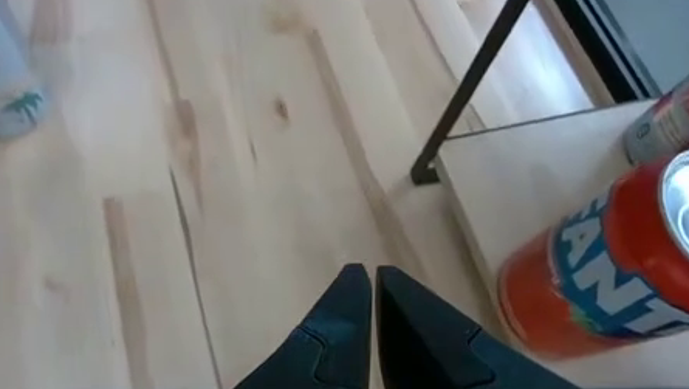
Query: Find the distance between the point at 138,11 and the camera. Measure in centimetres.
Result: The depth is 37.7 cm.
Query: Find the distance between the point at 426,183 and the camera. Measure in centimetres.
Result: The depth is 35.3 cm.
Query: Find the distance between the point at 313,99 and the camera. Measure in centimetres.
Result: The depth is 37.0 cm.
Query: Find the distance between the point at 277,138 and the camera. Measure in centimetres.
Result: The depth is 35.1 cm.
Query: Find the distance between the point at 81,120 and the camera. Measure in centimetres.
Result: The depth is 33.0 cm.
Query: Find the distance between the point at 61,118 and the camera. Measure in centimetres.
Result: The depth is 32.8 cm.
